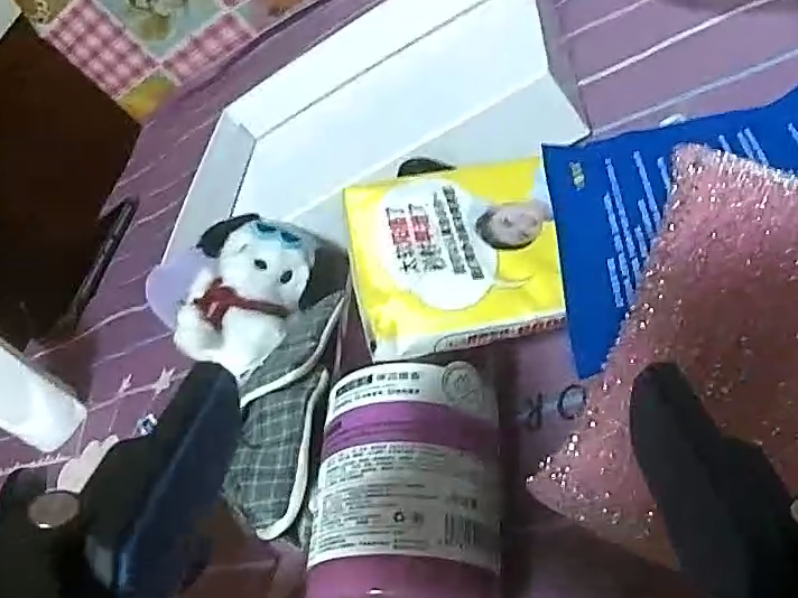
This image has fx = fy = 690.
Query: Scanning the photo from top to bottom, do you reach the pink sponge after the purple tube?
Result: No.
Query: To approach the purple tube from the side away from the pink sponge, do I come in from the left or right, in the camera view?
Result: Left.
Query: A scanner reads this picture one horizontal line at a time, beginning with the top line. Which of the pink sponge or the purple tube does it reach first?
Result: The pink sponge.
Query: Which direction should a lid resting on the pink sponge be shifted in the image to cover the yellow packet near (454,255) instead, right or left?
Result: Left.
